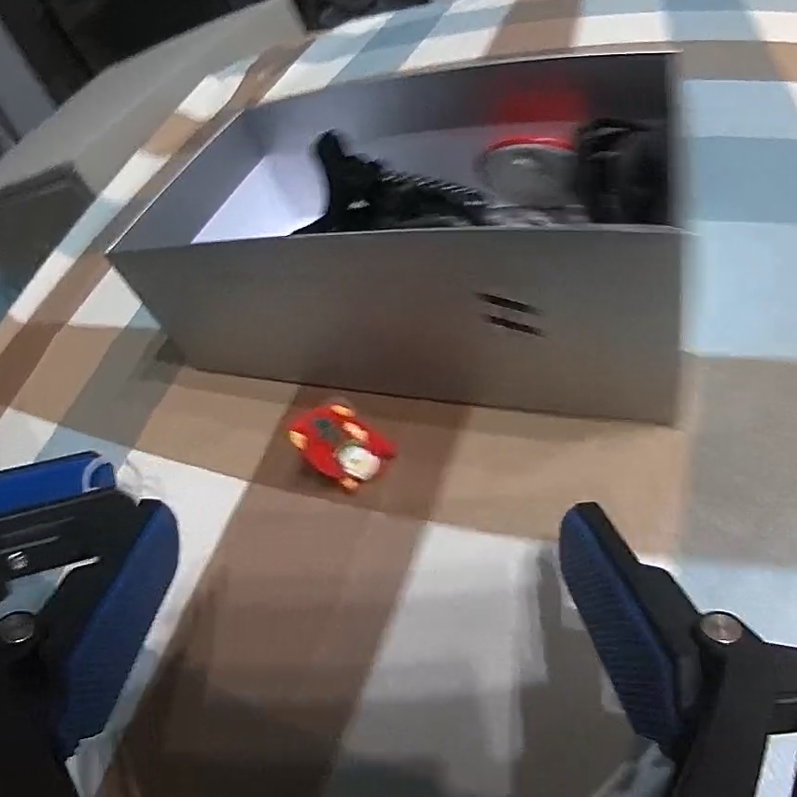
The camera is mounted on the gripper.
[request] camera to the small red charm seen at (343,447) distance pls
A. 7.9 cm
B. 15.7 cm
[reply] B.
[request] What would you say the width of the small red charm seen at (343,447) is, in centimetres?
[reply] 1.9 cm
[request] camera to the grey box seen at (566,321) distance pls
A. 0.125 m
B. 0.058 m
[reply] A.
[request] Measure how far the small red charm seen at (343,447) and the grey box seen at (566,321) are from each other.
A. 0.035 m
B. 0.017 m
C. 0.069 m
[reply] C.
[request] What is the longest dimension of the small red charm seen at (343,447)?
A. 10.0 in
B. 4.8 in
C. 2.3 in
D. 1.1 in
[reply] D.
